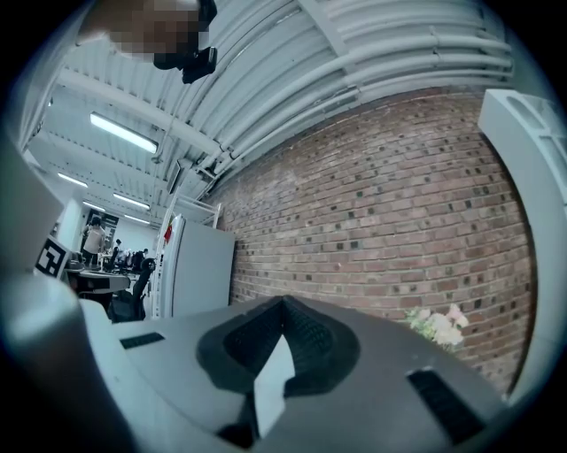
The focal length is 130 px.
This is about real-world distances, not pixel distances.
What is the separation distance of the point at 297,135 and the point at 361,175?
0.902 m

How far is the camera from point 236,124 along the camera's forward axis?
1.460 m

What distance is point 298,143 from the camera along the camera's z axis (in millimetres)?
1208

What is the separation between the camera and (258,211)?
126.4cm

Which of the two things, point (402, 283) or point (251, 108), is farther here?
point (251, 108)

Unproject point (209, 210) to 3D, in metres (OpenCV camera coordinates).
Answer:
(-1.012, -0.220, 1.664)

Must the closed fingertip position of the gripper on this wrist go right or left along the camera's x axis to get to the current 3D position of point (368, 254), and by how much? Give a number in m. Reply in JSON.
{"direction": "right", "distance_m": 0.433}

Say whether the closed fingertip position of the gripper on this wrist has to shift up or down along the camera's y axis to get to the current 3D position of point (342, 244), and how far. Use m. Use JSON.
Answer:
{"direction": "down", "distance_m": 0.050}

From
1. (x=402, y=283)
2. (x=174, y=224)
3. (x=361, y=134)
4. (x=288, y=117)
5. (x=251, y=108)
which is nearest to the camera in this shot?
(x=402, y=283)

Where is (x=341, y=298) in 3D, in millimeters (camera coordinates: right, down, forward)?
(301, 381, 624)

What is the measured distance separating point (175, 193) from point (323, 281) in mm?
1738

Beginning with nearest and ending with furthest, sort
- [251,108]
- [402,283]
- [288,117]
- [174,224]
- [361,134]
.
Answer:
[402,283]
[361,134]
[174,224]
[288,117]
[251,108]

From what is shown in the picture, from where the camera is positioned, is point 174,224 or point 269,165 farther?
point 269,165

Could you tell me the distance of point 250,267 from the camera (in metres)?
1.122

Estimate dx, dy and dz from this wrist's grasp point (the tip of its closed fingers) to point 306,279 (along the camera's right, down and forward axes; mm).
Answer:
(140, 272, 677)

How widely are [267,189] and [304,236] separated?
0.650m

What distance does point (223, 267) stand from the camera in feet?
3.638

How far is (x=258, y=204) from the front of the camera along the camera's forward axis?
51.05 inches

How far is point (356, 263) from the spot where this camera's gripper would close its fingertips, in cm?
66.6

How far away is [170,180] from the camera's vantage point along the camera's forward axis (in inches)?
82.94

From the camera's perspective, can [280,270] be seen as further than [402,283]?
Yes

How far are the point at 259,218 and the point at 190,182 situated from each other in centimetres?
187.6

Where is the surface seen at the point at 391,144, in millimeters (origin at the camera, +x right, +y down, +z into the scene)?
(692, -532, 649)

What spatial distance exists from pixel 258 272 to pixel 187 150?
2.323 metres

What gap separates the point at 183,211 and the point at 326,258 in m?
1.896

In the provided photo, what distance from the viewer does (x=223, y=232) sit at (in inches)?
46.00

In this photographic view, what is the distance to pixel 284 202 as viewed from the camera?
1.082 m
